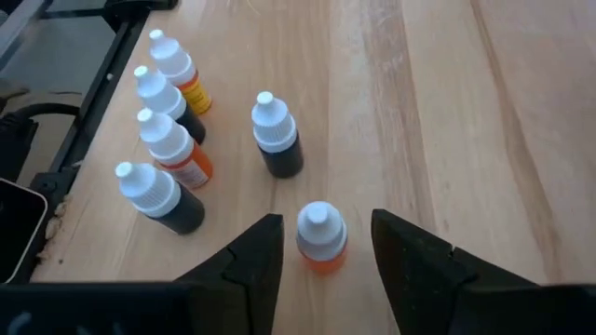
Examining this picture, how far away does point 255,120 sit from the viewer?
0.118 metres

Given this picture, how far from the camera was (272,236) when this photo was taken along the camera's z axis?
0.082m

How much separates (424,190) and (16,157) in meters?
0.196

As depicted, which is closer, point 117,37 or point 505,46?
point 505,46

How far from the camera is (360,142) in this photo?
15.4 centimetres

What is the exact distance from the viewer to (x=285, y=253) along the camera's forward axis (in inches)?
5.20

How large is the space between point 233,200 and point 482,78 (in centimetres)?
14.7

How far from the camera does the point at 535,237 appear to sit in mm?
123

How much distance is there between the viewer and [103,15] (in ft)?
0.787

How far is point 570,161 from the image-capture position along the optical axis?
13.6 cm

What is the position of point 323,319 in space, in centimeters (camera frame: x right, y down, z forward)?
(0.9, 5.9, 11.8)

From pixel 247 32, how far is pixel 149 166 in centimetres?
13.2

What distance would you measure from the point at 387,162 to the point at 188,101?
0.110m

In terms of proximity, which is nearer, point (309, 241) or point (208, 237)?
point (309, 241)

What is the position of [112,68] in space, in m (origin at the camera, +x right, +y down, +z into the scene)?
(-0.130, -0.070, 0.208)

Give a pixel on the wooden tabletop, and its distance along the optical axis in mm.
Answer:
(484, 112), 153 mm

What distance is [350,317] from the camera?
117mm

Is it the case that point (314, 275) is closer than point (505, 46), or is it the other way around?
point (314, 275)
